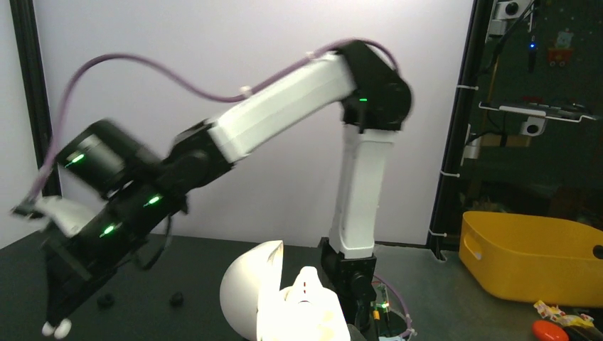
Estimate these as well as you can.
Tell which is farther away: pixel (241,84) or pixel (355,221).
pixel (241,84)

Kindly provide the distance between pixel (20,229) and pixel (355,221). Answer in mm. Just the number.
824

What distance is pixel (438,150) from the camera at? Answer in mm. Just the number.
767

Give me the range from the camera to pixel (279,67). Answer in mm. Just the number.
727

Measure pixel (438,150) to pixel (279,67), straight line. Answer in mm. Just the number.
439

